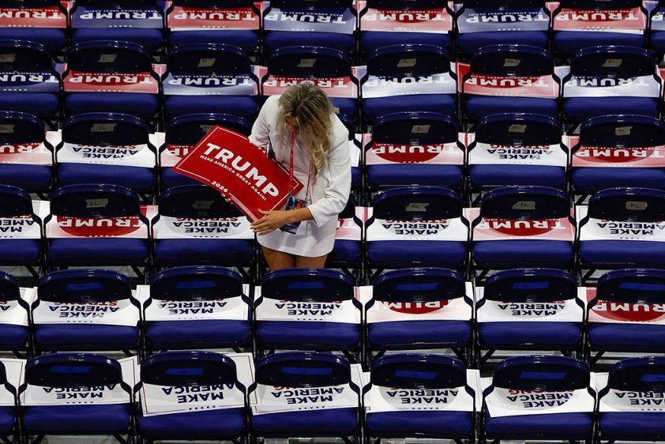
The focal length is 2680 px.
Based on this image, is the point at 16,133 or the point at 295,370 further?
the point at 16,133

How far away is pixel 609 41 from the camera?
17080mm

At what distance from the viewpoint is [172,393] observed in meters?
13.2

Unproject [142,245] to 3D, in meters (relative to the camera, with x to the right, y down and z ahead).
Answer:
(-1.04, 0.13, 14.67)

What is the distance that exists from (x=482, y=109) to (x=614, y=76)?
0.85 meters

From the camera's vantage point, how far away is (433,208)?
48.0ft

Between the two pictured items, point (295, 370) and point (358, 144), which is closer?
point (295, 370)

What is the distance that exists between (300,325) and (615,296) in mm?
1629

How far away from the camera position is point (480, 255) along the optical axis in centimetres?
1463

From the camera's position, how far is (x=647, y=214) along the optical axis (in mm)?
14593

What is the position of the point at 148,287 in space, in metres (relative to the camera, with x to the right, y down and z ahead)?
(-0.99, 0.36, 14.50)

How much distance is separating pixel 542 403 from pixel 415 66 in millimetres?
3567

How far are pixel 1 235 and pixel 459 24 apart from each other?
3.89 m

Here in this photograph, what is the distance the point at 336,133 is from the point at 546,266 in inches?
62.6

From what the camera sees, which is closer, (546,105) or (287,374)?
(287,374)

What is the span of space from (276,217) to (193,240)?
103 centimetres

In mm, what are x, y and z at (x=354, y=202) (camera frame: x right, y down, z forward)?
(124, -110, 15235)

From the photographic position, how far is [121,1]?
17145mm

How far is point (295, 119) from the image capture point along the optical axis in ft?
45.0

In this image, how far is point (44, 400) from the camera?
43.3 feet

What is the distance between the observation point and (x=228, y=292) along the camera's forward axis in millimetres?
13922
